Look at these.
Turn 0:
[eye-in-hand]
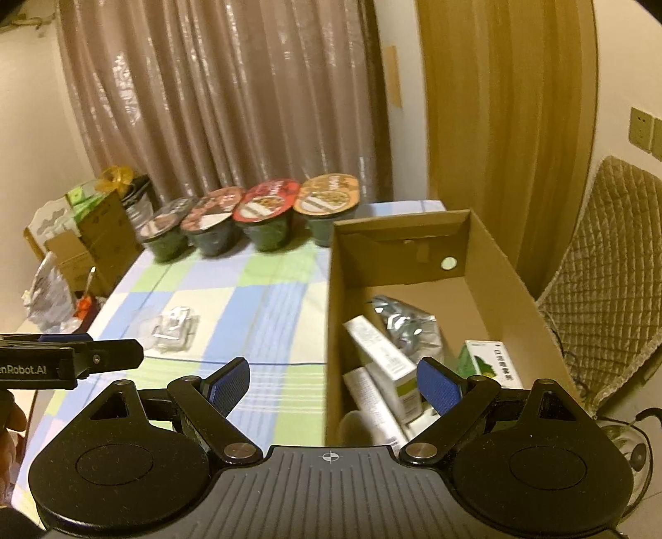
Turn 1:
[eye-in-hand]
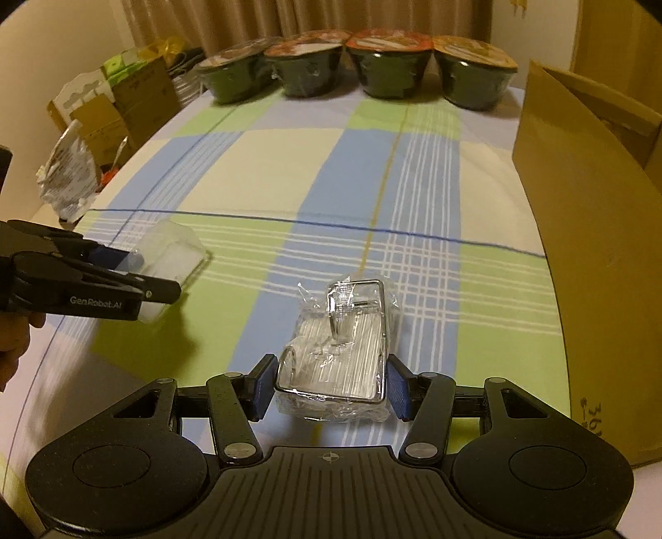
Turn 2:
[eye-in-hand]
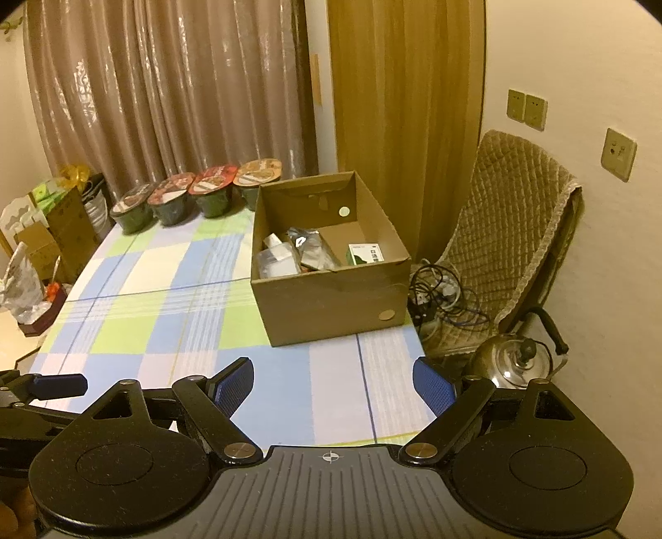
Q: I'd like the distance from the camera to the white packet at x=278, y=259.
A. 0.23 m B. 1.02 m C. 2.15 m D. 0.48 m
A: D
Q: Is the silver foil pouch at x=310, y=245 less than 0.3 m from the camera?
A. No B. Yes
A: A
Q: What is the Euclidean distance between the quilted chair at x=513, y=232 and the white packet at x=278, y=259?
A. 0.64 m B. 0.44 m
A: A
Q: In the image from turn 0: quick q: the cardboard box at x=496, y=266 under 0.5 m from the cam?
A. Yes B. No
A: A
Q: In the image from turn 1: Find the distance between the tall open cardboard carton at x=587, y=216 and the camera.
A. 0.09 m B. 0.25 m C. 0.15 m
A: C
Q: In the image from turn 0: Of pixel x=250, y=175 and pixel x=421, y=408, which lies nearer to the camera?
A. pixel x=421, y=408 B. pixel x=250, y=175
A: A
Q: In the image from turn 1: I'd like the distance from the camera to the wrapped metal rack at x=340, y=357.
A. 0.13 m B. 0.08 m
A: A
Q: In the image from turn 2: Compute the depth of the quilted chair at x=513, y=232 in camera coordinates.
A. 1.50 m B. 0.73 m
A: B
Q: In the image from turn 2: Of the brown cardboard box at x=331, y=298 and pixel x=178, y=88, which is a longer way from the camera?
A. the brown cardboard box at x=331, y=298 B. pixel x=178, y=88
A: B
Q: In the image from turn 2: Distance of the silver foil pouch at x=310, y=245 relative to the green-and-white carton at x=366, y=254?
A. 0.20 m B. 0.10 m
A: B
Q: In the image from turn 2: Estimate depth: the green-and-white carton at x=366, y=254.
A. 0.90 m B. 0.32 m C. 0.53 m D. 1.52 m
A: C
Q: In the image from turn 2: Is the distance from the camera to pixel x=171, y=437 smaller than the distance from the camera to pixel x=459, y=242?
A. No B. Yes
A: B
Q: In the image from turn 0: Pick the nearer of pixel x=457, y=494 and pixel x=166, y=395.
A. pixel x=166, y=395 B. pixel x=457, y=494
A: B
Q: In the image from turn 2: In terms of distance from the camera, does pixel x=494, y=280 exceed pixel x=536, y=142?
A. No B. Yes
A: B
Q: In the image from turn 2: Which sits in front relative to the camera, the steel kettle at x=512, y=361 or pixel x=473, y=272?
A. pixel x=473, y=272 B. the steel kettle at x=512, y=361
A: B
